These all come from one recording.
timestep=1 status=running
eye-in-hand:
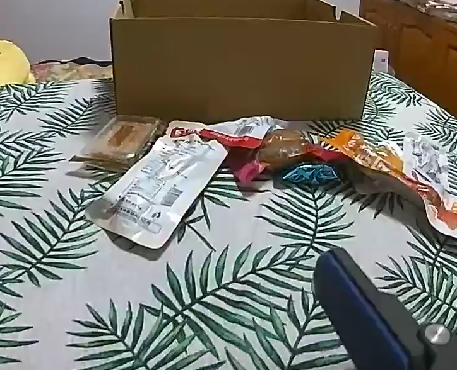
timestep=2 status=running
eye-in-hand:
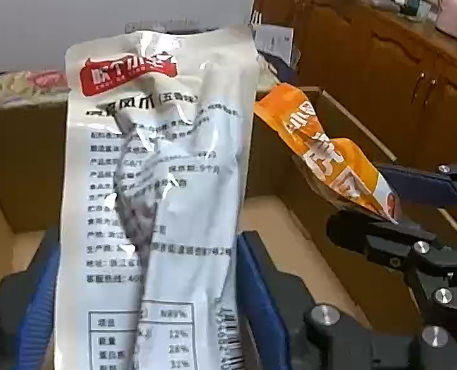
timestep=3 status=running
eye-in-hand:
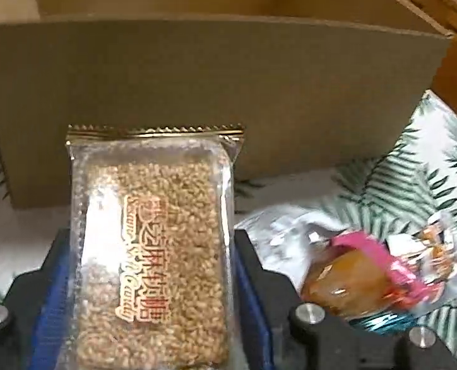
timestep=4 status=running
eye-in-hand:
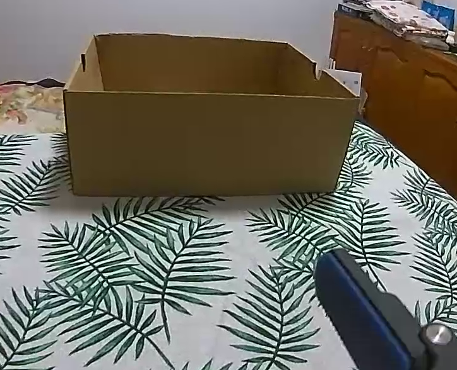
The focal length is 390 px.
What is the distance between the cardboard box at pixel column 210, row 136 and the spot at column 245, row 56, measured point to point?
25.3 cm.

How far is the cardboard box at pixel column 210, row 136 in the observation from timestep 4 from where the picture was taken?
38.8 cm.

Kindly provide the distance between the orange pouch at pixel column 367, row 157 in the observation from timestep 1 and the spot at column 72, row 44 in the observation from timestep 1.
208.9 cm.

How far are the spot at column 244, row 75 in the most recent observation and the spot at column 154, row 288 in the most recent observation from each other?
39.8 cm.

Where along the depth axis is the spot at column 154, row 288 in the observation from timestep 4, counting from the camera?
31.4 cm.

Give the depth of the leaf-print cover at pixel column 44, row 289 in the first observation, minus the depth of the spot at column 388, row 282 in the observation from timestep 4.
-12.1 cm.

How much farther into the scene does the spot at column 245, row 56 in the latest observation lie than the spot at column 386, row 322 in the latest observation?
50.1 cm.

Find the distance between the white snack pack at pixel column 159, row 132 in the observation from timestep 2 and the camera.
12.3 cm.

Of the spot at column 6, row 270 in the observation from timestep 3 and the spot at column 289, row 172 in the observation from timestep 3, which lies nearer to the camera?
The spot at column 6, row 270 in the observation from timestep 3.

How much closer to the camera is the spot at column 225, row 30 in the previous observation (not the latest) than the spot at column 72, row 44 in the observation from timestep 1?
182.8 cm.

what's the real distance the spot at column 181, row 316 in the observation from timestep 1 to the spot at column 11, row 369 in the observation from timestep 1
10.6 cm.

